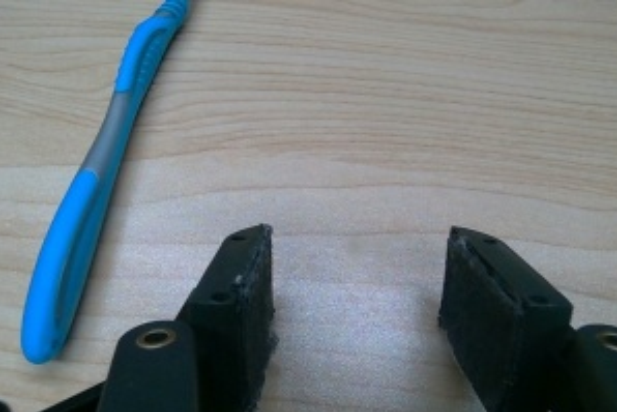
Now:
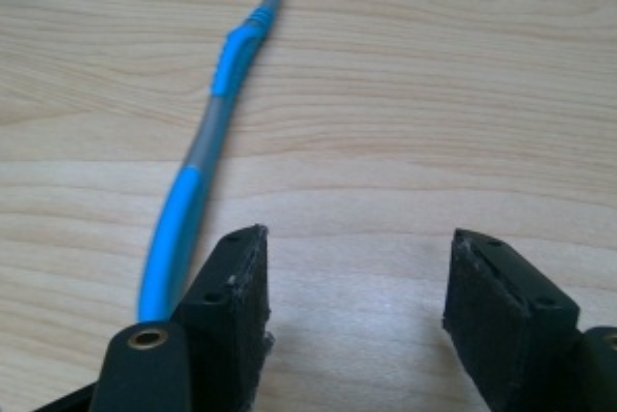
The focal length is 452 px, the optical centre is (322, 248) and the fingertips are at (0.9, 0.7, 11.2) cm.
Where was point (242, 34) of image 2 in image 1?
[151, 26]
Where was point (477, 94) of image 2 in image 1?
[403, 86]
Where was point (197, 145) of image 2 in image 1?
[97, 147]
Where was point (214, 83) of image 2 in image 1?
[117, 79]
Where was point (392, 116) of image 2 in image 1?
[315, 111]
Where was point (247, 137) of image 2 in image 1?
[159, 137]
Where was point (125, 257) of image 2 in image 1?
[17, 273]
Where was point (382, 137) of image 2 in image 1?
[304, 133]
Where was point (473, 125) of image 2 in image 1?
[398, 118]
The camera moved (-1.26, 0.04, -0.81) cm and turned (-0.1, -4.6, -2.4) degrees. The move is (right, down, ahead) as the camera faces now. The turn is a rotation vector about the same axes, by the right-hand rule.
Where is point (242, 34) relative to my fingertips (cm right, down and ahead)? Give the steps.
Same point in image 1: (151, 26)
Lens distortion: small
Corrected for the turn = (151, 26) rotated by (0.1, 4.6, 2.4) degrees = (200, 25)
Parallax in x = 200 - 242 = -42 px
Pixels from centre = 200 - 322 = -122 px
Depth = (focal length · move right - pixels from centre · move ahead) / parallax = (452 · (-1.26) - (-122) · (-0.81)) / (-42) = (-569.52 - 98.82) / (-42) = -668.34 / (-42) = 15.9 cm
Right of the camera = (x - centre x) · depth / focal length = (242 - 322) · 15.9 / 452 = -2.8 cm
Down from the camera = (y - centre y) · depth / focal length = (34 - 248) · 15.9 / 452 = -7.5 cm
From the fingertips = (right, down, depth) - fingertips = (-2.8, -7.5, 15.9) - (0.9, 0.7, 11.2) = (-3.7, -8.2, 4.7) cm
Between the fingers? no
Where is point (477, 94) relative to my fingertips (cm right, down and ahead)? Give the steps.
Same point in image 1: (403, 86)
Lens distortion: small
Corrected for the turn = (403, 86) rotated by (0.1, 4.6, 2.4) degrees = (448, 86)
Parallax in x = 448 - 477 = -29 px
Pixels from centre = 448 - 322 = 126 px
Depth = (focal length · move right - pixels from centre · move ahead) / parallax = (452 · (-1.26) - 126 · (-0.81)) / (-29) = (-569.52 - (-102.06)) / (-29) = -467.46 / (-29) = 16.1 cm
Right of the camera = (x - centre x) · depth / focal length = (477 - 322) · 16.1 / 452 = 5.5 cm
Down from the camera = (y - centre y) · depth / focal length = (94 - 248) · 16.1 / 452 = -5.5 cm
From the fingertips = (right, down, depth) - fingertips = (5.5, -5.5, 16.1) - (0.9, 0.7, 11.2) = (4.6, -6.2, 4.9) cm
Between the fingers? no
